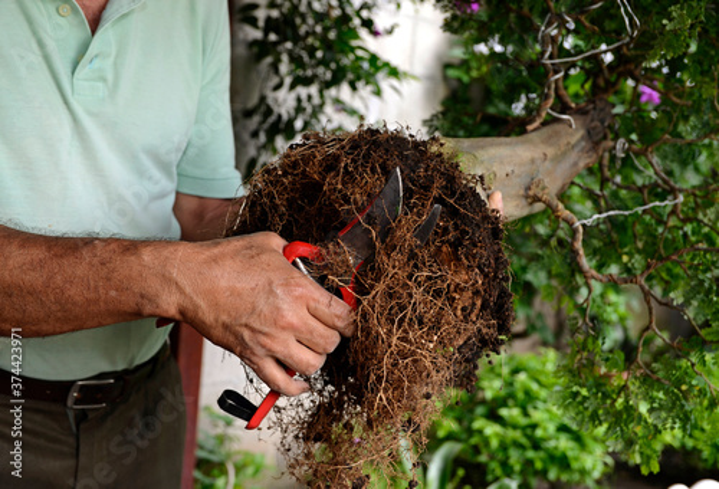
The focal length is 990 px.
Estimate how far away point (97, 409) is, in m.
0.862
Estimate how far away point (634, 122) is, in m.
0.981
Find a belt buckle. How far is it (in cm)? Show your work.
Pixel: (78, 390)
Edges: (65, 406), (112, 378)
Size in the image = √((112 − 65)² + (406 − 378)²) = 55 px
True size ≈ 4.7 cm
Distance from the camera = focal length × true size ÷ size in the image = 990 × 4.7 ÷ 55 = 84.6 cm
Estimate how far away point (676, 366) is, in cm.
88.5
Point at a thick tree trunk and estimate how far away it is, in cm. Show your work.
Pixel: (535, 157)
Edges: (463, 170), (604, 135)
Size in the image = √((604 − 463)² + (170 − 135)²) = 145 px
True size ≈ 12.7 cm
Distance from the camera = focal length × true size ÷ size in the image = 990 × 12.7 ÷ 145 = 86.7 cm
